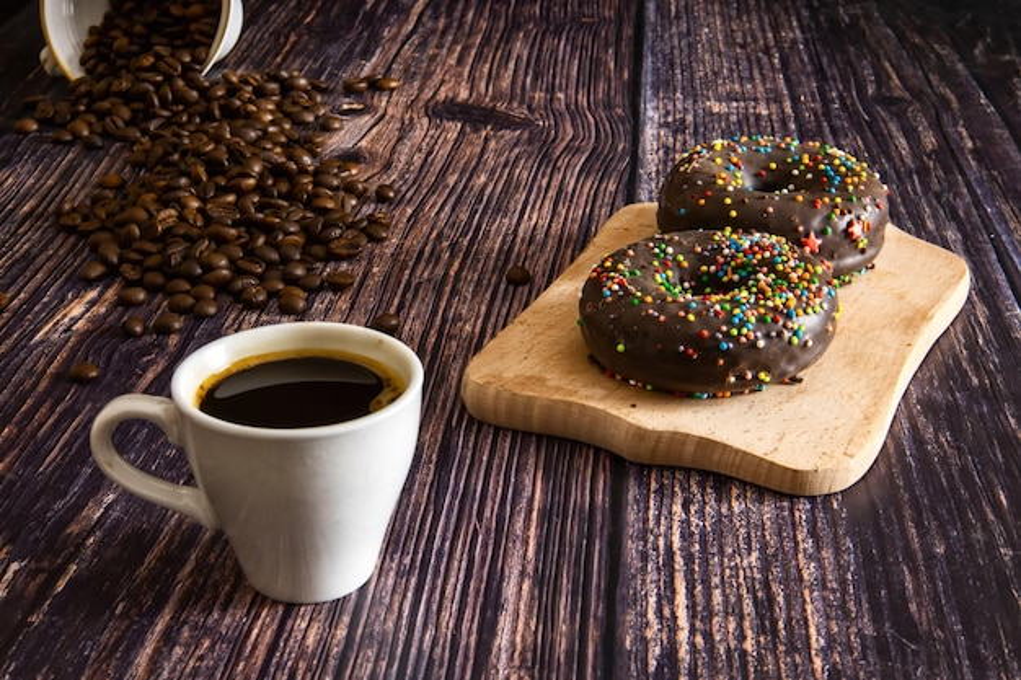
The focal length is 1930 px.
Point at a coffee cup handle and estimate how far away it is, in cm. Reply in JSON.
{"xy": [137, 476], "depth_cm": 52.9}
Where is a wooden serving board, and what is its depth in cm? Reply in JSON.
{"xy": [741, 424], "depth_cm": 60.1}
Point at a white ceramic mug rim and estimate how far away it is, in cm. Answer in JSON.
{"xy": [199, 354], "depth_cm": 52.4}
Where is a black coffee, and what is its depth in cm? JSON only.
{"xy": [297, 392], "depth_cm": 52.6}
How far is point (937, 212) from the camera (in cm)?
78.8
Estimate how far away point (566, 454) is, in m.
0.609
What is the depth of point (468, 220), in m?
0.774
